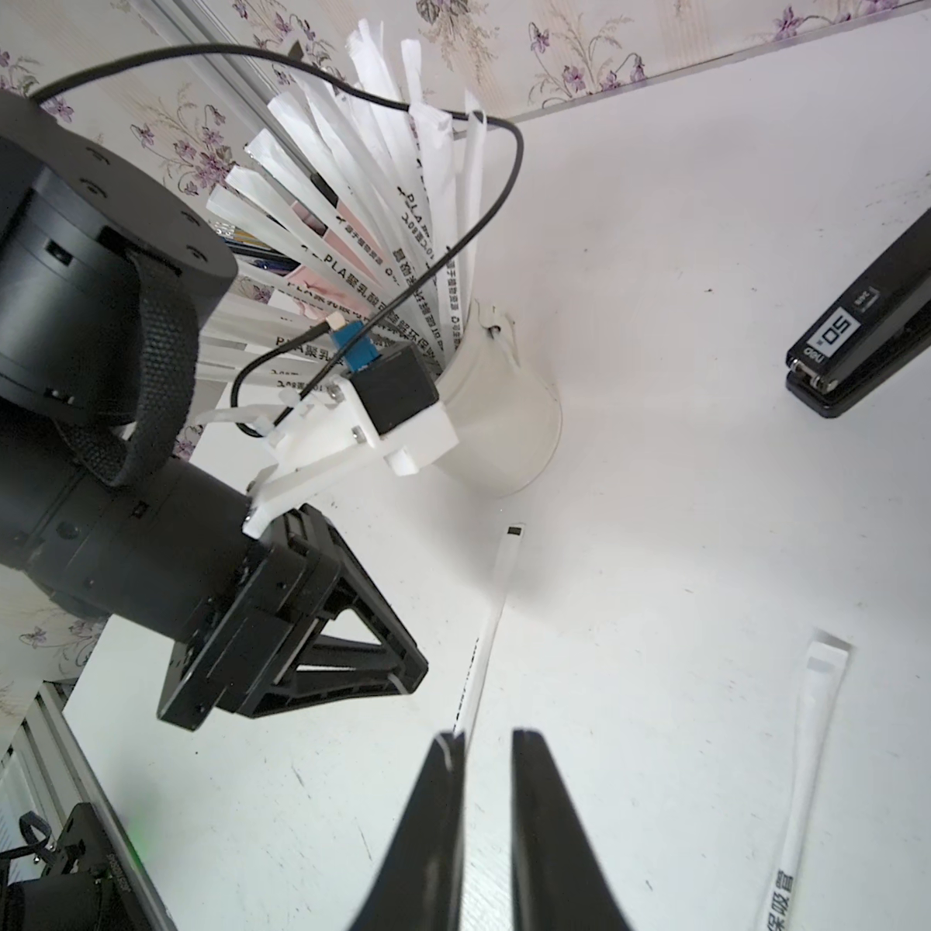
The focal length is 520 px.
1. Nearer to the end effector: the straws near (371, 185) or the storage container near (503, 420)?
(A) the straws
(B) the storage container
B
